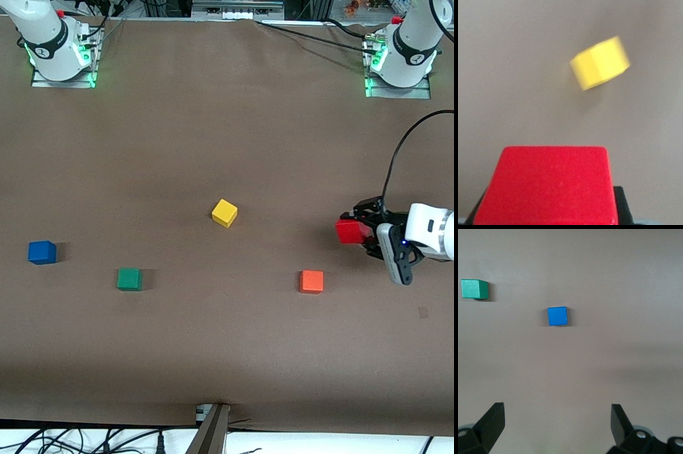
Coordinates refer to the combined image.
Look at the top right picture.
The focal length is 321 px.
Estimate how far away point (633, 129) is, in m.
0.52
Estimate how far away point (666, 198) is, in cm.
52.3
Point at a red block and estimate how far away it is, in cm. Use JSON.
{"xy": [548, 197], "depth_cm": 11.1}
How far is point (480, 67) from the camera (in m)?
0.38
